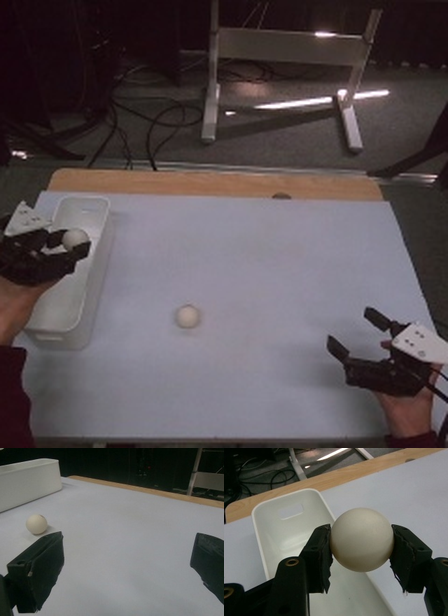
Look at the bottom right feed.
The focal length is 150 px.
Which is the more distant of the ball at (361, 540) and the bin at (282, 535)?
the bin
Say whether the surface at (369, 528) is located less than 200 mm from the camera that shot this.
yes
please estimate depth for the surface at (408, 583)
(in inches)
2.9 in
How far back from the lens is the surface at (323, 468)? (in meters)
1.573 m
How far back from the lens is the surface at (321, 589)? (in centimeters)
7.9 cm
